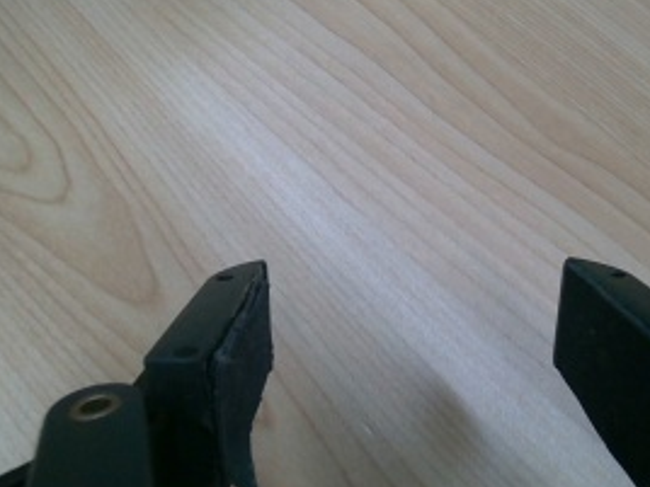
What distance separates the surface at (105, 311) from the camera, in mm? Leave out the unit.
127

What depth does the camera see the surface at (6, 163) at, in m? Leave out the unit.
0.143

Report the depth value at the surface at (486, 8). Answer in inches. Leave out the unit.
7.6

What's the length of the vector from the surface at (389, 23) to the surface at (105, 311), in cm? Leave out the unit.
13.0

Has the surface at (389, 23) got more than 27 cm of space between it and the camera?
no

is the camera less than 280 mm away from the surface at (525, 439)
yes

